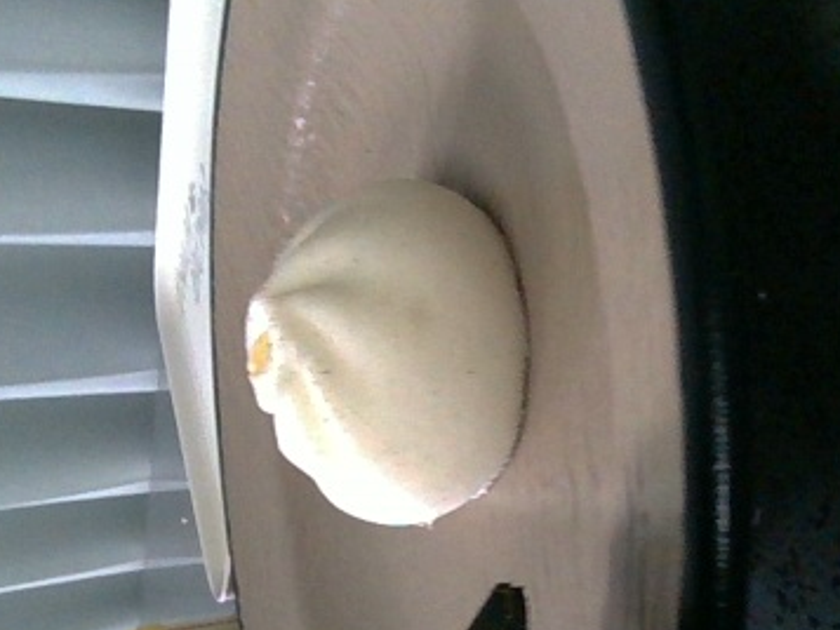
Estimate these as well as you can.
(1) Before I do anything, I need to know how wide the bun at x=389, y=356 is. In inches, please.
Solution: Somewhere near 1.7 in.
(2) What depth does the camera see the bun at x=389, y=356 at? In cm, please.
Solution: It's roughly 13.7 cm from the lens.
